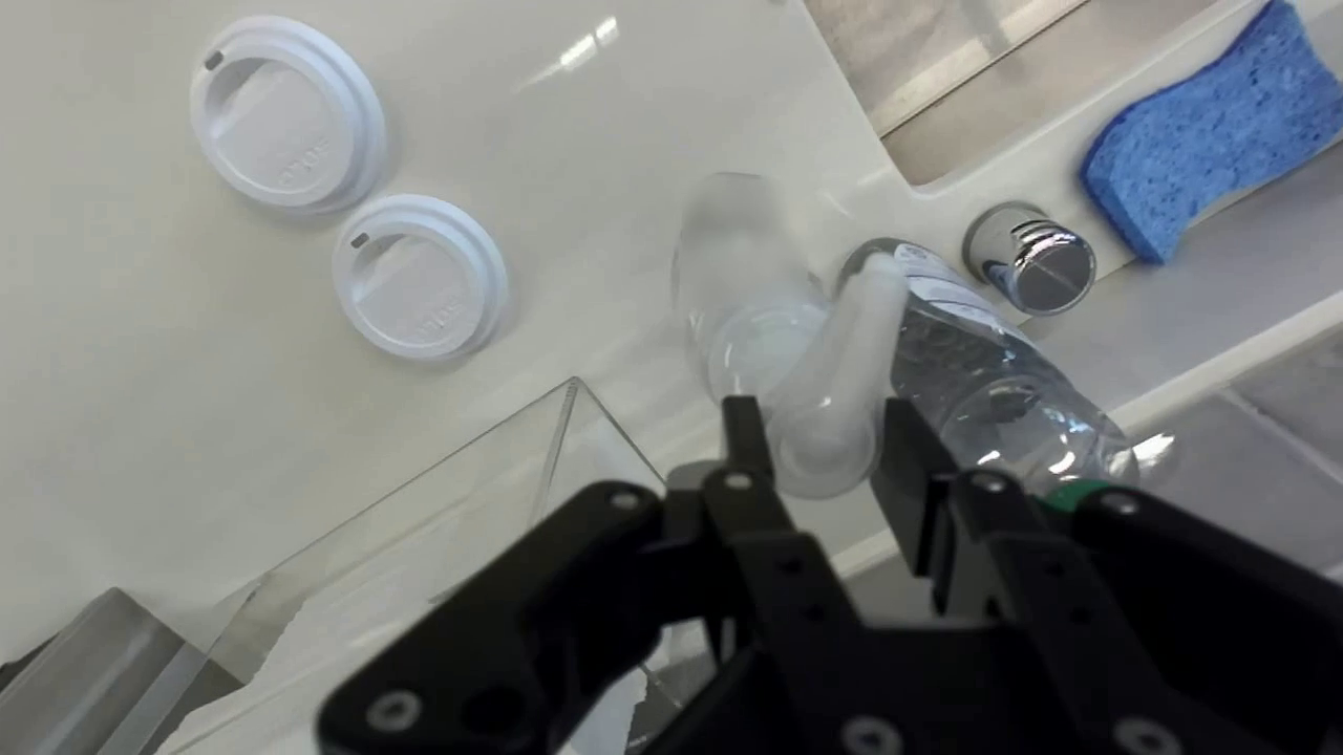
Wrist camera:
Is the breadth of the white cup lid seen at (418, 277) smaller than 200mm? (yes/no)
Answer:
yes
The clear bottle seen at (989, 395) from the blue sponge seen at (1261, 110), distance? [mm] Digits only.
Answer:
239
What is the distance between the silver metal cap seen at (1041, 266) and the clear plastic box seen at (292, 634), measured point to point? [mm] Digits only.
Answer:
450
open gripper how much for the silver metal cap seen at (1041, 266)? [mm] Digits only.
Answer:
38
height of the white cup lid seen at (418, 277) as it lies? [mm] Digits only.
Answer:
18
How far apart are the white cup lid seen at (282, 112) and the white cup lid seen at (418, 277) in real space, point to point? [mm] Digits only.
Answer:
96
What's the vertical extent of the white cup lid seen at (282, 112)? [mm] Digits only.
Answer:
19
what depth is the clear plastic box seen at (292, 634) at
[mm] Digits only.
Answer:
450
